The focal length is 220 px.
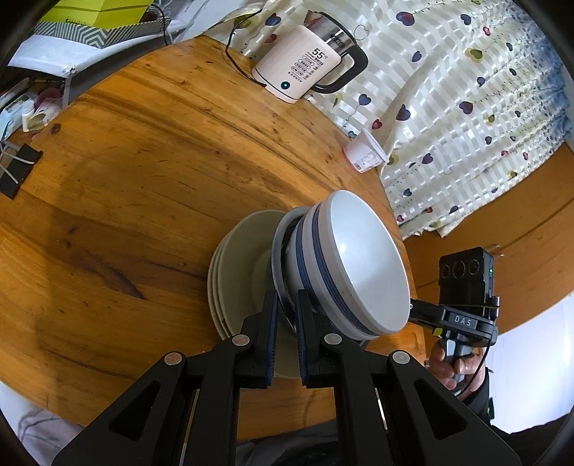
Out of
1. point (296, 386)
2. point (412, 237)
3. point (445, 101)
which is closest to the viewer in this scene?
point (296, 386)

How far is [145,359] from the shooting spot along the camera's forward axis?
0.11m

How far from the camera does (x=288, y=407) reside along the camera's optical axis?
0.16 m

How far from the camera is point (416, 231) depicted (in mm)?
1080

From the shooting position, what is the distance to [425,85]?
1.604ft

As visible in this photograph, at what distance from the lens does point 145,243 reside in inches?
5.55

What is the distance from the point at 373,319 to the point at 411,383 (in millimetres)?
62

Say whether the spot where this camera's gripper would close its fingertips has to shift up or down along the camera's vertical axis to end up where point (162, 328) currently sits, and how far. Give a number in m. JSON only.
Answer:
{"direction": "down", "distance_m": 0.026}

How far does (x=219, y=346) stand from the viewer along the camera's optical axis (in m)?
0.07

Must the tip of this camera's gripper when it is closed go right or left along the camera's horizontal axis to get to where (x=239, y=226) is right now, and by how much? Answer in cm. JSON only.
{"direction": "left", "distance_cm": 3.4}

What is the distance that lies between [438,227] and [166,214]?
4.147ft

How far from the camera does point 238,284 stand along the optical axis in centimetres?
14.6

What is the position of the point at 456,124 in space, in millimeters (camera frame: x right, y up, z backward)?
(665, 448, -570)

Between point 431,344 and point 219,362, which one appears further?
point 431,344

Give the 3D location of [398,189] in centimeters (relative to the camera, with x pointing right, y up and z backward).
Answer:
(58.6, 26.5, -101.6)

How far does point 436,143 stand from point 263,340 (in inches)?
36.93

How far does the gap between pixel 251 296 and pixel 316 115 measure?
595mm

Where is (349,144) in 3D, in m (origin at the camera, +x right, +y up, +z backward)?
(0.176, 0.261, -0.543)

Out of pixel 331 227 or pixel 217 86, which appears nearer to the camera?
pixel 331 227

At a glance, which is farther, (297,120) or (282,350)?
(297,120)

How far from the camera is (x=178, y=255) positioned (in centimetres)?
15.7

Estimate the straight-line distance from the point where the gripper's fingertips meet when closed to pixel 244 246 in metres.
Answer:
0.05

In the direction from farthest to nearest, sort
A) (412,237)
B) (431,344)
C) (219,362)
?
1. (412,237)
2. (431,344)
3. (219,362)

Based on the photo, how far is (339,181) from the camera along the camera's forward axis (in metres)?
0.44

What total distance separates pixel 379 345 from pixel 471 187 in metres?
1.04

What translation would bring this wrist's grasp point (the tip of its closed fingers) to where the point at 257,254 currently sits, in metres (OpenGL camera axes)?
(-0.021, 0.024, -0.040)

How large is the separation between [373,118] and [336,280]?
0.80 meters
